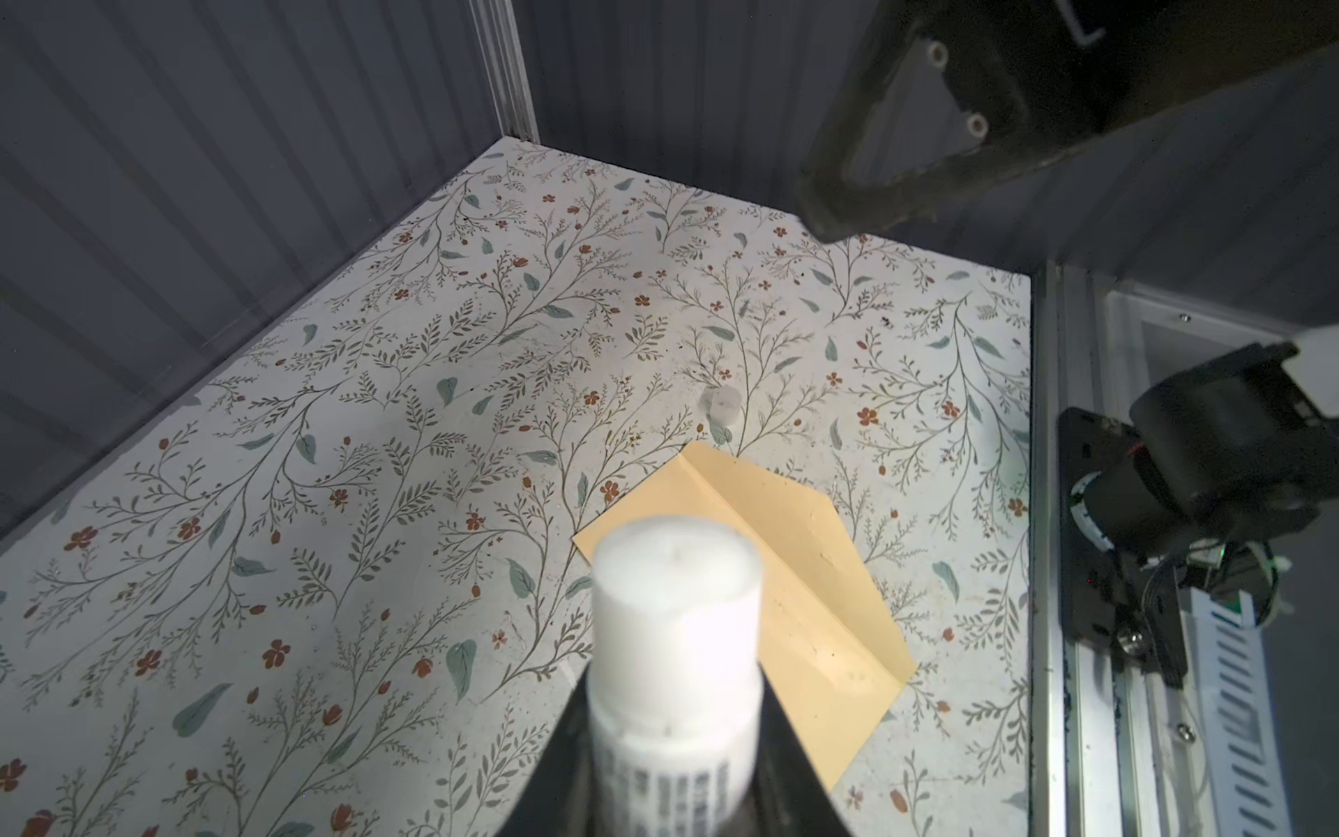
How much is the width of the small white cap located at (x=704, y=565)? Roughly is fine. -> about 0.02 m
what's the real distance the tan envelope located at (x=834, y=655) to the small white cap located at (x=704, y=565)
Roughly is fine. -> about 0.31 m
